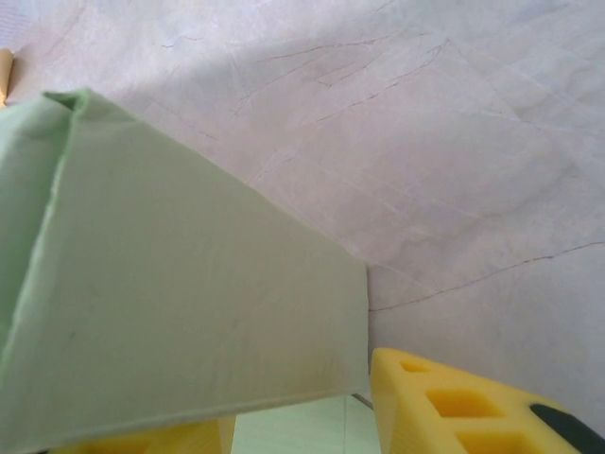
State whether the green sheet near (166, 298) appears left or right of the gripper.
Left
